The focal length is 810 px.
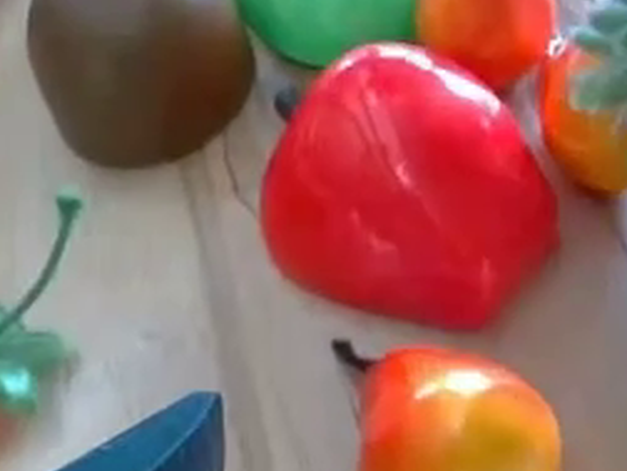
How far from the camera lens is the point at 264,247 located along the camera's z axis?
0.168m

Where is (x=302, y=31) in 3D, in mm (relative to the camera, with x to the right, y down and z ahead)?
(-2, -47, 188)

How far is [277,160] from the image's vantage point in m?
0.158

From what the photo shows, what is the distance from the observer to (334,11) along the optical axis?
0.607 feet

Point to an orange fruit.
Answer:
(456,457)

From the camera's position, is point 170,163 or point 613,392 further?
point 170,163

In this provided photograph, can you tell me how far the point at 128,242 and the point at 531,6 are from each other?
0.098 m

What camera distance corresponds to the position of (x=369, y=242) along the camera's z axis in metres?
0.148

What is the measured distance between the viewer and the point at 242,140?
0.607ft

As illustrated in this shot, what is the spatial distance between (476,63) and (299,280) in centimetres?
6.0

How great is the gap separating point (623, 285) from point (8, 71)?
0.507ft

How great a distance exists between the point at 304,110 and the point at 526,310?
0.057 metres

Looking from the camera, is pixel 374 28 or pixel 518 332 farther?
pixel 374 28

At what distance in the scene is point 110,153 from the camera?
0.589 feet

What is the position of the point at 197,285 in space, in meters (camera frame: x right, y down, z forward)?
(-0.023, 0.010, 0.165)

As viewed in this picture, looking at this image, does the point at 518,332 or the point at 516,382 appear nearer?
the point at 516,382

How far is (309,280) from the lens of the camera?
6.19 inches

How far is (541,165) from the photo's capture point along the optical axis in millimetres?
166
